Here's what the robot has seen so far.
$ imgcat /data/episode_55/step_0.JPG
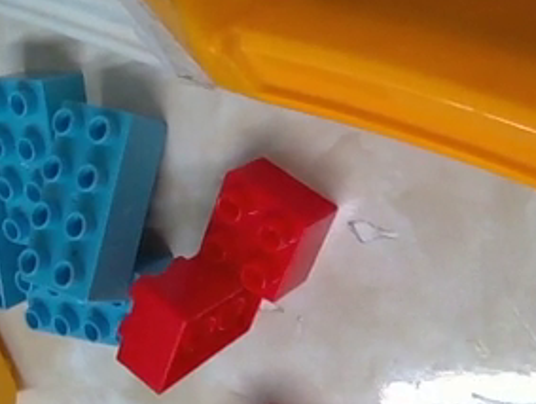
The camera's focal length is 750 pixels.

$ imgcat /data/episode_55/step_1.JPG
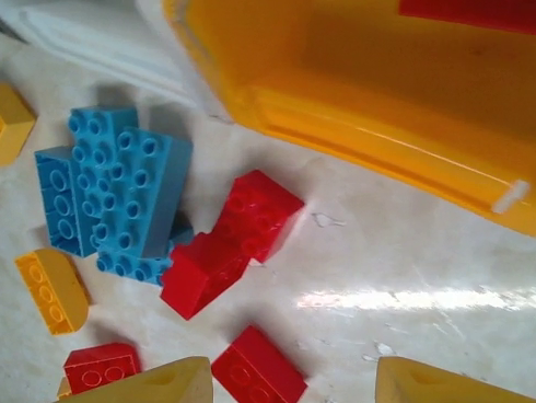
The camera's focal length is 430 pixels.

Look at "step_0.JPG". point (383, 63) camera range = 16.6 cm
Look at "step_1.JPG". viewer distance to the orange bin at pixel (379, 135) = 13.7 cm
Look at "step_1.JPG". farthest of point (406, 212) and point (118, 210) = point (118, 210)
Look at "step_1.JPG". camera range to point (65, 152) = 26.5 cm
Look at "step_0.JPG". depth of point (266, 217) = 22.7 cm
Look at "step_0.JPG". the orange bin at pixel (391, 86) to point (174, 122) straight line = 11.4 cm
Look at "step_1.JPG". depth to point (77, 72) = 25.8 cm
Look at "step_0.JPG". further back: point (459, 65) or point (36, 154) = point (36, 154)
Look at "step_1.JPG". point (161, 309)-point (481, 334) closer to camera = point (481, 334)
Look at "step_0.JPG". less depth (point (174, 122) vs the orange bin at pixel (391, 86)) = the orange bin at pixel (391, 86)
